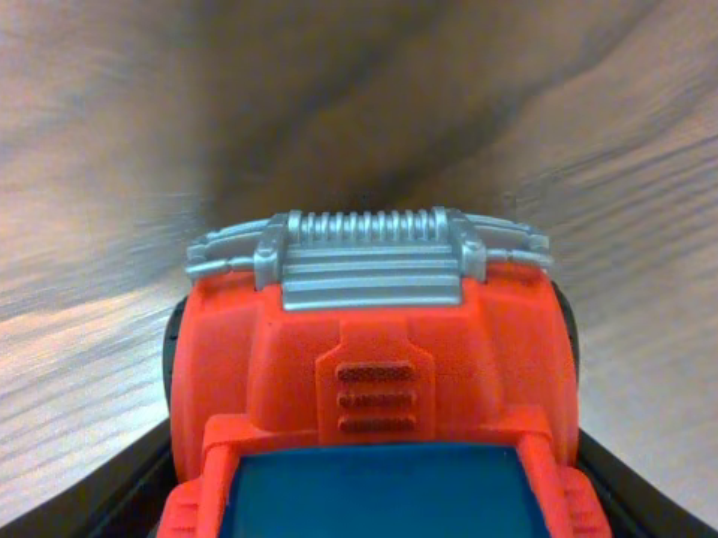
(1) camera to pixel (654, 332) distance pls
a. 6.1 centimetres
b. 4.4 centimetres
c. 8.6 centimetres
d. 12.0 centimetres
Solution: d
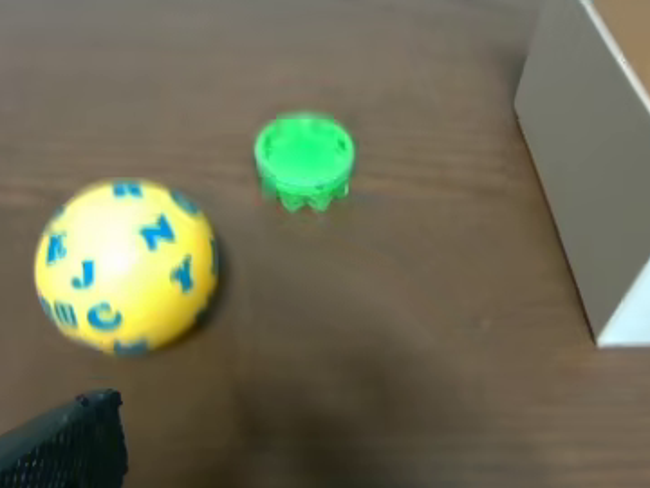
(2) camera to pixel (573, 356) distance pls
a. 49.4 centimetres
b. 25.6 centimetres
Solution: b
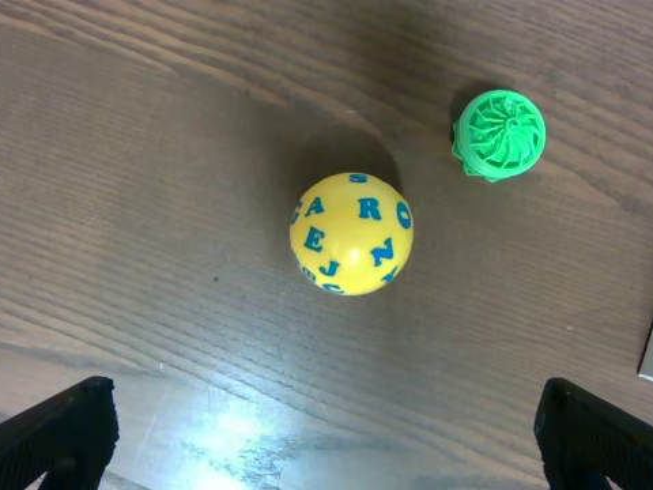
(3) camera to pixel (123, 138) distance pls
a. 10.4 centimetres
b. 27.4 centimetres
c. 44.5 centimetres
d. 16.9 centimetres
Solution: b
